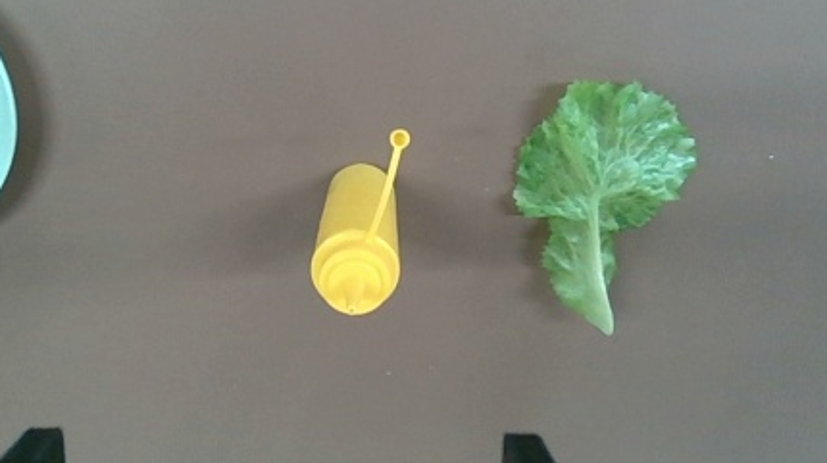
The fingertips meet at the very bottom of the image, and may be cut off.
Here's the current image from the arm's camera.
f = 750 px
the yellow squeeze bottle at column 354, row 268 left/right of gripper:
right
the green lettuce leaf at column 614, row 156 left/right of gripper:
right
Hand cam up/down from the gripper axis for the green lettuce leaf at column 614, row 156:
up
